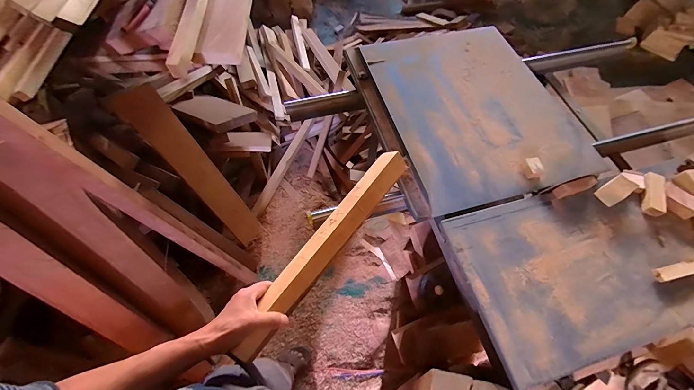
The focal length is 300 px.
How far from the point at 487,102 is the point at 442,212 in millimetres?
452

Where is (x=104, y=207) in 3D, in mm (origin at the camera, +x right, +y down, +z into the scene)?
(-646, 32, 792)

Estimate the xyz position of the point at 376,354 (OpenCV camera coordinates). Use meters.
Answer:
(0.123, 0.674, 1.259)

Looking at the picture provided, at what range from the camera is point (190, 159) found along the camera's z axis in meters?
1.21

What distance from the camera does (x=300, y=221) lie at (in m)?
1.48

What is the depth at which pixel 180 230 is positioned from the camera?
3.194 feet

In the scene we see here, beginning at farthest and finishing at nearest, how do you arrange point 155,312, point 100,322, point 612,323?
point 155,312
point 100,322
point 612,323

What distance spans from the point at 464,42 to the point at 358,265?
1.05m

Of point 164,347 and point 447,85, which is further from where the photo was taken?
point 447,85

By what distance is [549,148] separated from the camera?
0.90 meters

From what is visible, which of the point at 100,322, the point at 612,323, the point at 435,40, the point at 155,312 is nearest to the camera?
the point at 612,323

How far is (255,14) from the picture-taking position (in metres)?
2.07

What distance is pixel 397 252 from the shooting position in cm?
117.0

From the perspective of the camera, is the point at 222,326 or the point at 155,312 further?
the point at 155,312

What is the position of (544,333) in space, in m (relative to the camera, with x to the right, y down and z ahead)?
(0.432, 0.304, 0.652)

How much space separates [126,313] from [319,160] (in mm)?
1056

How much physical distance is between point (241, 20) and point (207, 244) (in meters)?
0.75

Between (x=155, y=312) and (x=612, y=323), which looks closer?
(x=612, y=323)

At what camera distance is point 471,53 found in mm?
1105

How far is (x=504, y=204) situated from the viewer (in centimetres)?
81.3

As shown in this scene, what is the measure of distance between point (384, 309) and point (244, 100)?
4.055ft

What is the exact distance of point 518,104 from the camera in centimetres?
99.2

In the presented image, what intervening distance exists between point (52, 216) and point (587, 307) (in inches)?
51.58
